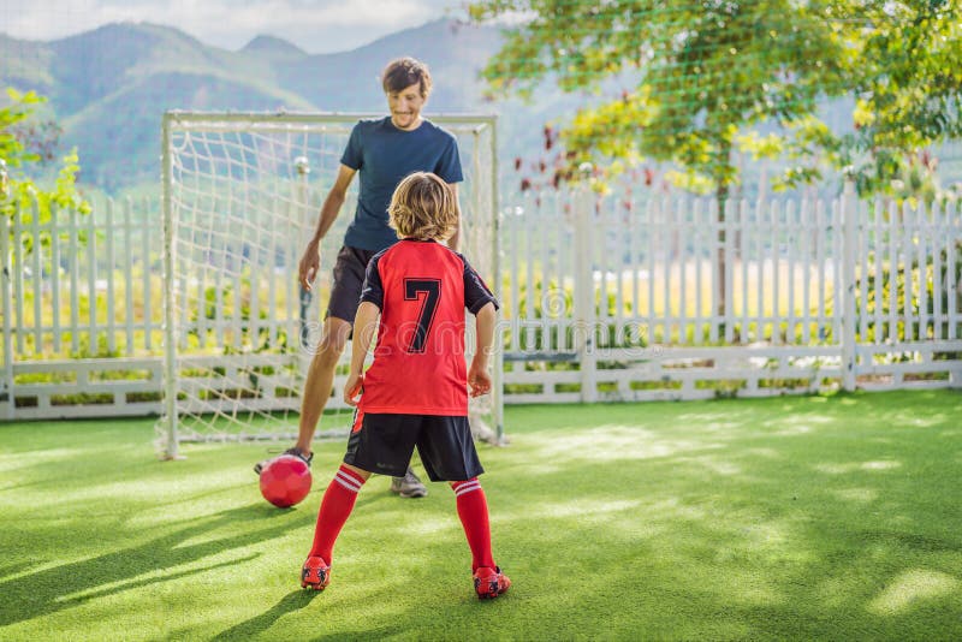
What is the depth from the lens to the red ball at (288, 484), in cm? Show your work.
Edges: (286, 454), (286, 508)
Real span across the view ≈ 19.7 cm
Span in the image = 508 - 454 = 54 px
Focal length ≈ 950 px
Depth = focal length * real span / span in the image = 950 * 19.7 / 54 = 346.6 cm
